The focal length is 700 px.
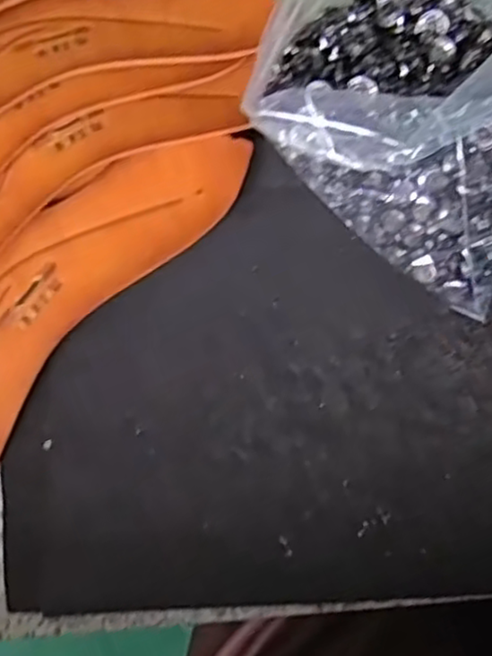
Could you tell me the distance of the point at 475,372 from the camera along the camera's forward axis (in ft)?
1.046

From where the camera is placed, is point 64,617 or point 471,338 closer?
point 64,617

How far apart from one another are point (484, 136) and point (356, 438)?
135mm

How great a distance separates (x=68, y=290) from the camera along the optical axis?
12.30 inches

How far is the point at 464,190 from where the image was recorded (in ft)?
0.966

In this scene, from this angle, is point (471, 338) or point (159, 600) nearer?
point (159, 600)

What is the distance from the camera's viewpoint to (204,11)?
35.8 cm

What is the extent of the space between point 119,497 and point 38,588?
0.163ft

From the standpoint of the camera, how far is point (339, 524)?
30.0cm

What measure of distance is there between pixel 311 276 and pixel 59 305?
0.116m

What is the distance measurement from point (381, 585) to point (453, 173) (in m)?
0.174

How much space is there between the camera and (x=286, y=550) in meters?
0.297

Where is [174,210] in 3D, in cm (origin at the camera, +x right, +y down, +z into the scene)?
(-3.3, -5.3, 32.4)

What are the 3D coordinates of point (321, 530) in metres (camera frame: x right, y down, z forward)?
(0.032, 0.088, 0.300)

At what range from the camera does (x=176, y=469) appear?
305mm

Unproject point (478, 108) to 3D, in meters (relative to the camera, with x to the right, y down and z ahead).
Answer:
(0.090, -0.085, 0.281)

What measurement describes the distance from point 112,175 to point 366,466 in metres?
0.173

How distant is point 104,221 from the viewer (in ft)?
1.037

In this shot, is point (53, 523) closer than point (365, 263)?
Yes

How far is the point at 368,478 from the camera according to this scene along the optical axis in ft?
1.007
